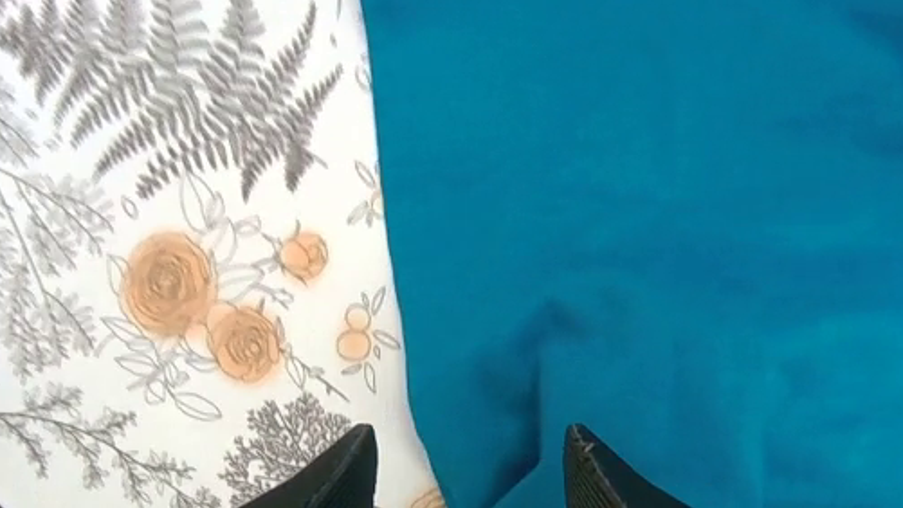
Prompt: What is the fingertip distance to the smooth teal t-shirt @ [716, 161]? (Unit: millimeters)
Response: 138 mm

